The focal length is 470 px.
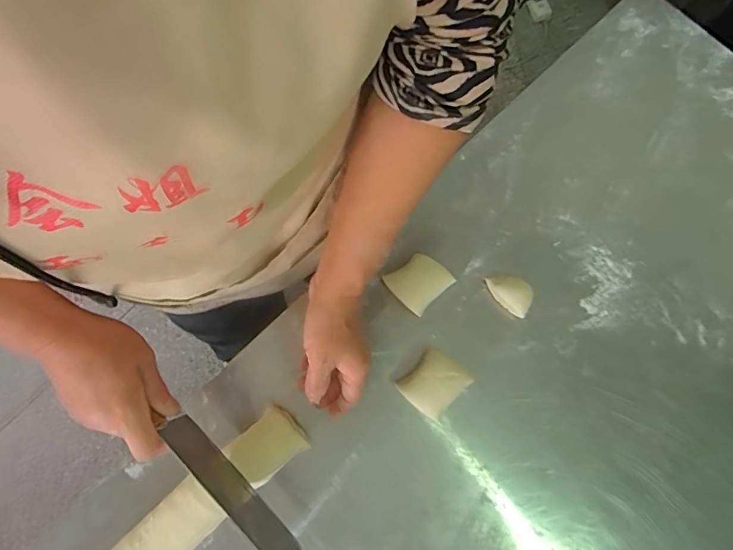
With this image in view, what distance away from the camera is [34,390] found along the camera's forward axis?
1.298 metres

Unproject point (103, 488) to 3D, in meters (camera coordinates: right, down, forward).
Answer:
(-0.293, 0.238, 0.520)

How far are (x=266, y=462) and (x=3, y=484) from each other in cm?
121.1

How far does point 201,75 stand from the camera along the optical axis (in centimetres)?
15.7

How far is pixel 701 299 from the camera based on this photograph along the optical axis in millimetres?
555

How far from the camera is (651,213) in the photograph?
1.885ft

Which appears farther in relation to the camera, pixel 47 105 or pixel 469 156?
pixel 469 156

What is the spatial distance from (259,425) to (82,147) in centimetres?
40.4

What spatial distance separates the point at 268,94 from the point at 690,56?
67.3cm

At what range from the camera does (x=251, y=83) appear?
173 millimetres

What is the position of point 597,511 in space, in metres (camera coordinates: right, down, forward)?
(0.251, 0.257, 0.509)

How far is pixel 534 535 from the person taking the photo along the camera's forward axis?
0.498m

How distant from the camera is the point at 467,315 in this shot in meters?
0.553

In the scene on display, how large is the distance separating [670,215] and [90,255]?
61.8cm

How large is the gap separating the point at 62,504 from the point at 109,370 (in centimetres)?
116.3

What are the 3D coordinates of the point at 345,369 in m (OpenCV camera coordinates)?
(-0.019, 0.088, 0.437)

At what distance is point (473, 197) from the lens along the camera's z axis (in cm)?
57.9

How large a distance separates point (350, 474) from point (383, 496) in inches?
1.67

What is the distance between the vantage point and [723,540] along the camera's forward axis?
0.503m

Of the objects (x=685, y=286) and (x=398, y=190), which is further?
(x=685, y=286)

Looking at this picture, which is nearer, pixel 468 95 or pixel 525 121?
pixel 468 95

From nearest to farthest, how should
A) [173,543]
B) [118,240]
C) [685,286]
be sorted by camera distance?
[118,240], [173,543], [685,286]

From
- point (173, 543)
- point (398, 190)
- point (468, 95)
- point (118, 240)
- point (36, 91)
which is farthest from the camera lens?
point (173, 543)
